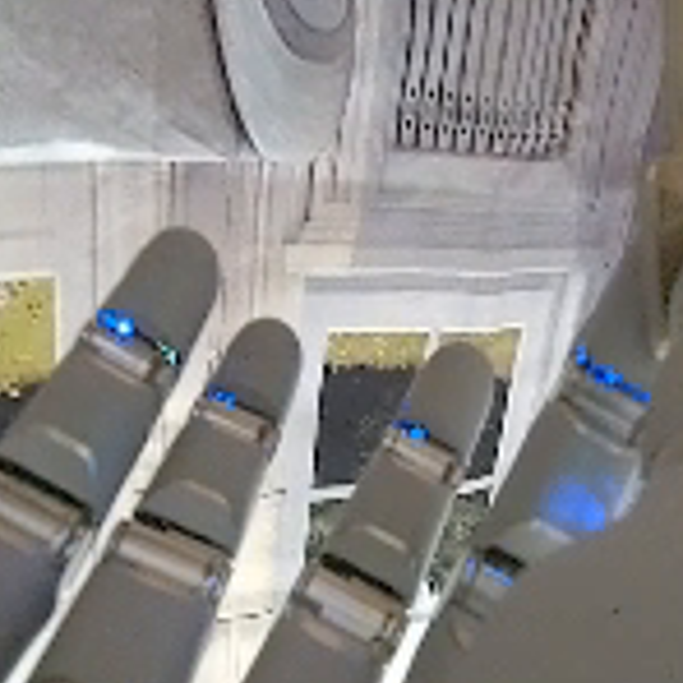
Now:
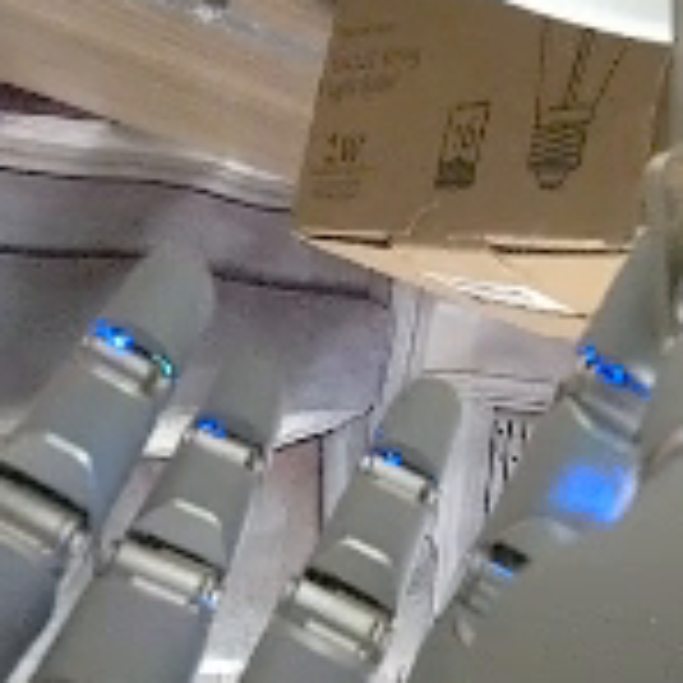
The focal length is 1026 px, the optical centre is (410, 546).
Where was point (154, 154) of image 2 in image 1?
out of view
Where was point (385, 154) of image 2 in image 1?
out of view
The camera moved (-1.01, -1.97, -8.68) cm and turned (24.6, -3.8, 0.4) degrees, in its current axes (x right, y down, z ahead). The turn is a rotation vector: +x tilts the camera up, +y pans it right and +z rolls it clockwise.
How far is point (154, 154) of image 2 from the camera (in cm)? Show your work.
In image 1: out of view, so can't triangulate
Estimated depth ≈ 69.5 cm
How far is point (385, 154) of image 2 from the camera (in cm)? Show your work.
In image 1: out of view, so can't triangulate
Estimated depth ≈ 32.4 cm
